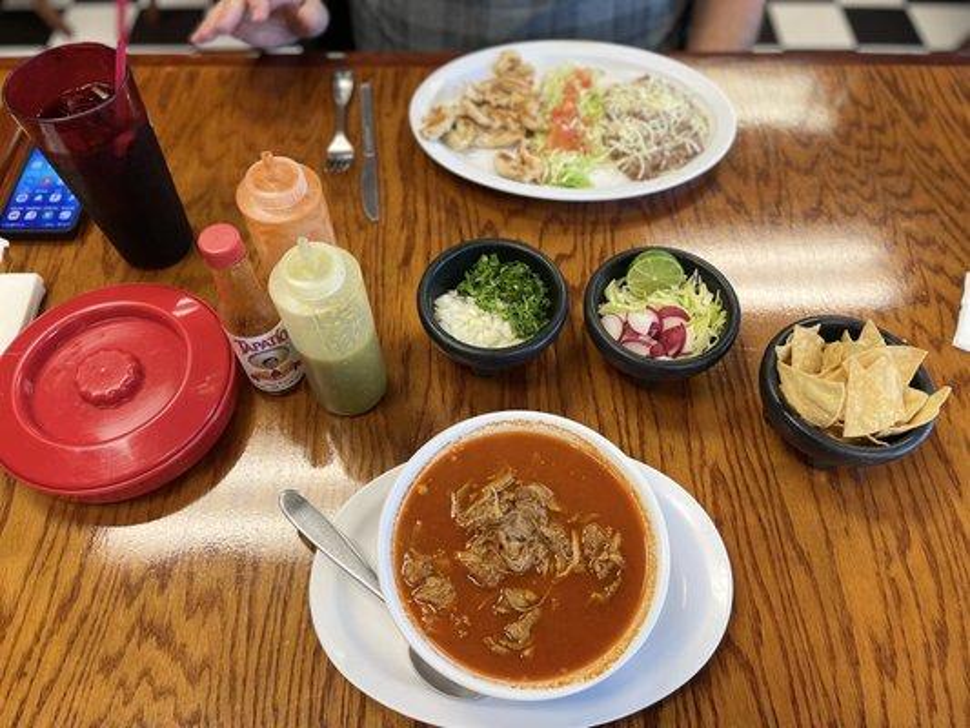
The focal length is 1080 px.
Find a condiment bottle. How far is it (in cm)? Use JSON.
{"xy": [330, 324], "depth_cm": 71.0}
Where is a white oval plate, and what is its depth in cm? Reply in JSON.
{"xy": [612, 73], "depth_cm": 105.6}
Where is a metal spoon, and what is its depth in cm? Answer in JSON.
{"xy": [357, 572], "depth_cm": 69.2}
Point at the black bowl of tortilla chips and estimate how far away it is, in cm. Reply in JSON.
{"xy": [847, 392], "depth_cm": 71.8}
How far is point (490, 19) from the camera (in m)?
1.100
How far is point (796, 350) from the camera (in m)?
0.758
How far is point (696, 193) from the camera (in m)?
0.943
